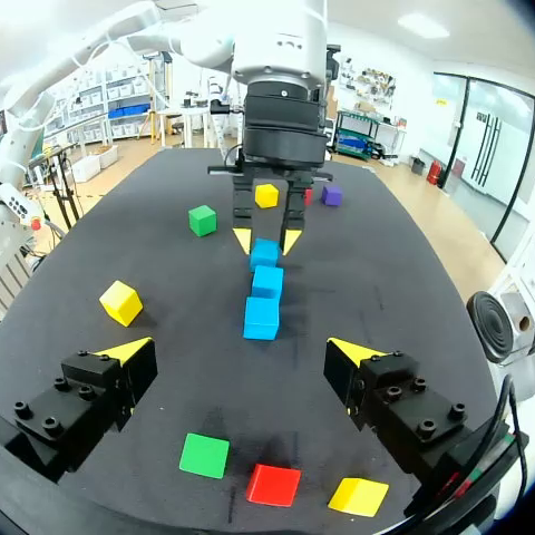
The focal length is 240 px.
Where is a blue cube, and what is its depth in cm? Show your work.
Location: (260, 311)
Edges: (260, 339), (263, 297)
Span in the image = √((263 - 260)² + (339 - 297)²) = 42 px
Physical span ≈ 4.0 cm
Distance from the camera = focal length · physical span / span in the image = 240 · 4.0 / 42 = 22.9 cm
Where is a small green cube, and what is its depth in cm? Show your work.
Location: (203, 217)
Edges: (201, 206), (204, 235)
Span in the image = √((204 - 201)² + (235 - 206)²) = 29 px
Physical span ≈ 4.2 cm
Distance from the camera = focal length · physical span / span in the image = 240 · 4.2 / 29 = 34.8 cm
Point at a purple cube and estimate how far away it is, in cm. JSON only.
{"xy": [332, 195], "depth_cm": 42.0}
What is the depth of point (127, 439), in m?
0.132
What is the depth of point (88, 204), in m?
1.907
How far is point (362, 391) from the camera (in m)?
0.065
